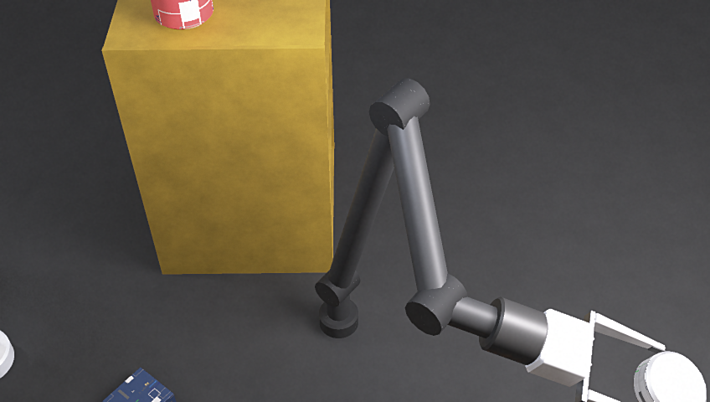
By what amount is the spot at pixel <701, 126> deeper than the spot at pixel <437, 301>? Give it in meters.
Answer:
~0.86 m
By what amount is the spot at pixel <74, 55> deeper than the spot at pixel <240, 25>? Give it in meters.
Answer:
~0.78 m
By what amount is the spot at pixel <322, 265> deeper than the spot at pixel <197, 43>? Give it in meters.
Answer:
~0.35 m
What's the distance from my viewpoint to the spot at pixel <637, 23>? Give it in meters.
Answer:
~2.11 m
